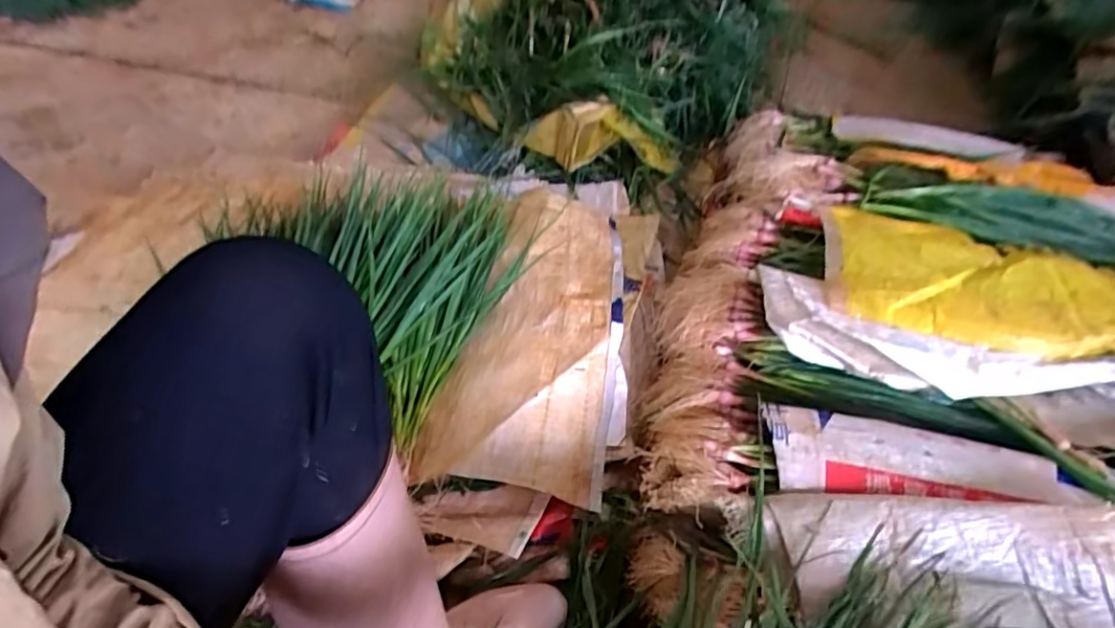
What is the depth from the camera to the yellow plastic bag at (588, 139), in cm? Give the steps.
Edges: (522, 145), (668, 148)
Physical size across the line of sight ≈ 30.2 cm
Apparent size = √((668 − 522)² + (148 − 145)²) = 146 px
Focal length ≈ 590 px
Depth = focal length × physical size / apparent size = 590 × 30.2 / 146 = 122.0 cm
